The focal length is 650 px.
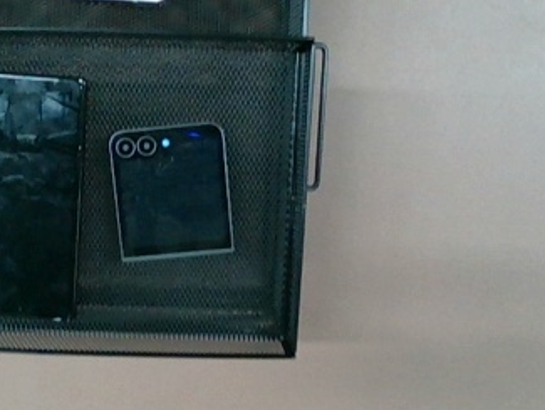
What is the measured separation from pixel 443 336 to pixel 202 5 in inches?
13.83

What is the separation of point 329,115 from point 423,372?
24.4 centimetres

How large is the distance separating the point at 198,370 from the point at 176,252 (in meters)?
0.201

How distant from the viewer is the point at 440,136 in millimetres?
566

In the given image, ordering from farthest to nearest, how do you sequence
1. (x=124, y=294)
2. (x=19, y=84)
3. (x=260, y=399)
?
(x=260, y=399)
(x=124, y=294)
(x=19, y=84)

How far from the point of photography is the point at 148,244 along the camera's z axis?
405 millimetres

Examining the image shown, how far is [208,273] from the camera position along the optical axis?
1.788 feet

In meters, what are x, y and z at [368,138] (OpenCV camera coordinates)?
(0.078, -0.055, 0.558)

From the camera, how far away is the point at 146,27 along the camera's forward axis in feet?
1.704

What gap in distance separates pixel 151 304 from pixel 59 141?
0.192m

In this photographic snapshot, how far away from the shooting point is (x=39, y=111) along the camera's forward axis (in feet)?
1.277

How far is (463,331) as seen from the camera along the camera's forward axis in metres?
0.595

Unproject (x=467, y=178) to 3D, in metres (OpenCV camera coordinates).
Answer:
(0.161, -0.021, 0.574)

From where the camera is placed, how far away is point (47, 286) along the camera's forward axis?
408mm

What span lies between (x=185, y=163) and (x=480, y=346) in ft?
1.129

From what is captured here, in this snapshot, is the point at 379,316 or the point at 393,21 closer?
the point at 393,21

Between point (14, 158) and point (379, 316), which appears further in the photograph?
point (379, 316)

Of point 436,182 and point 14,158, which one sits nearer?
point 14,158

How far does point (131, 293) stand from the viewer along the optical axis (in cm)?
53.8

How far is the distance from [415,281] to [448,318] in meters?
0.046

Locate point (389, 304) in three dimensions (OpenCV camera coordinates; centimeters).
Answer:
(10.1, 8.8, 58.2)

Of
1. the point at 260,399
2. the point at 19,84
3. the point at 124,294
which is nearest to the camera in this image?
the point at 19,84

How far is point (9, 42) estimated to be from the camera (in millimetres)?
386
